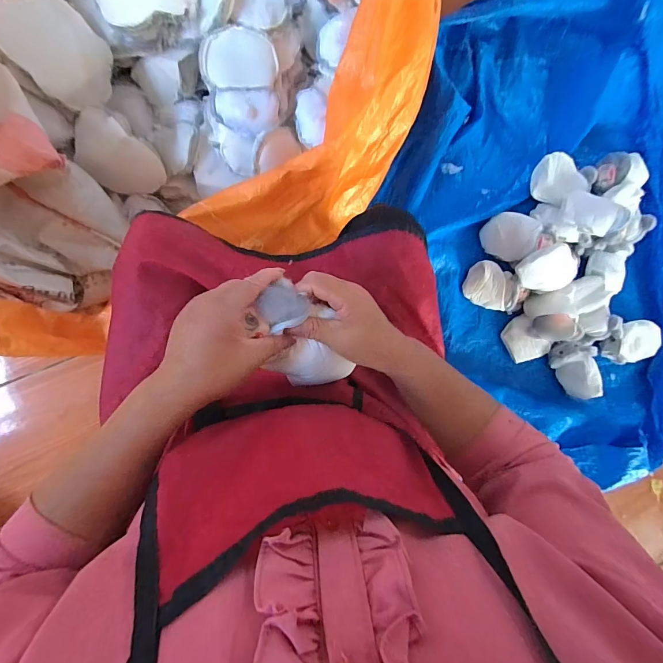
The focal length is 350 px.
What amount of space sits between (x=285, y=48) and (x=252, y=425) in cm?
70.5

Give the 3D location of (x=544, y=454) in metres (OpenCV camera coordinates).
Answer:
(0.204, 0.117, 0.345)

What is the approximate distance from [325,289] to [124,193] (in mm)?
643

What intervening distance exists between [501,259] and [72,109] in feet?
3.248

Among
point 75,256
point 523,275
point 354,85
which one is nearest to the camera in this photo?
point 354,85

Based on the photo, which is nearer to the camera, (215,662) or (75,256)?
(215,662)

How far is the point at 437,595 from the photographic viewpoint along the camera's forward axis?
184 mm

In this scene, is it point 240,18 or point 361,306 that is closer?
point 361,306

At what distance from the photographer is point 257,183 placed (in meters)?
0.594

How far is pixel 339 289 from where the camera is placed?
0.337 metres

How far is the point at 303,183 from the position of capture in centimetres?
61.7

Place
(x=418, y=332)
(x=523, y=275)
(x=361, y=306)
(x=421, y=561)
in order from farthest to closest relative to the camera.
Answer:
(x=523, y=275) → (x=418, y=332) → (x=361, y=306) → (x=421, y=561)

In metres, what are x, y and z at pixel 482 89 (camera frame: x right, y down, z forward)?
(0.395, -0.639, 0.916)

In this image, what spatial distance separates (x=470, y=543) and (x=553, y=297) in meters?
0.864

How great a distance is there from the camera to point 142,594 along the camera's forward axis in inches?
7.46

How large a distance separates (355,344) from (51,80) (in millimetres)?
707

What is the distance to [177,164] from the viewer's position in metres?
0.696

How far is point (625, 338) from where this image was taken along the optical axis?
961 millimetres

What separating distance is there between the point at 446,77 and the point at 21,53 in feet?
2.925

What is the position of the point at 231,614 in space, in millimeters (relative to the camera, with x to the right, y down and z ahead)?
(-48, 135, 170)

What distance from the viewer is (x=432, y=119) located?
2.903 ft

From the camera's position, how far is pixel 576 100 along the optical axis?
3.106ft

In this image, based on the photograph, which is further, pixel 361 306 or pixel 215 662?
pixel 361 306
